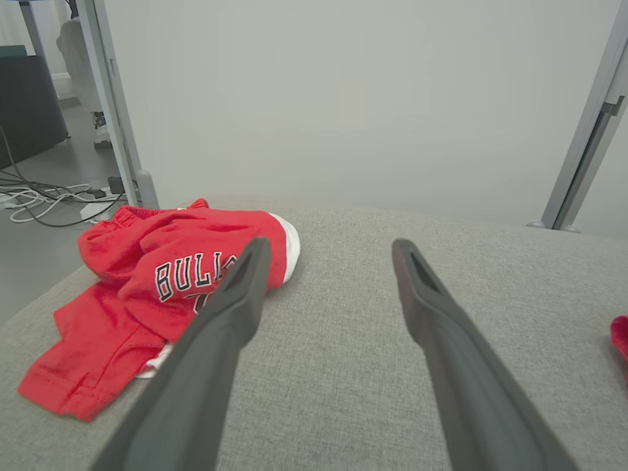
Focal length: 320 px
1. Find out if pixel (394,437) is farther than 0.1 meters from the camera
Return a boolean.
true
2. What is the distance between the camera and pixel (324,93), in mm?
~637 millimeters
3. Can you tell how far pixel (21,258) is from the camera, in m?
~0.960 meters
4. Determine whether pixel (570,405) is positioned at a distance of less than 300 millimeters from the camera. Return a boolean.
true
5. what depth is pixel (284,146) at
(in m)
~0.720 meters
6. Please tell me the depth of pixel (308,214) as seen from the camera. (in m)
~0.404 meters
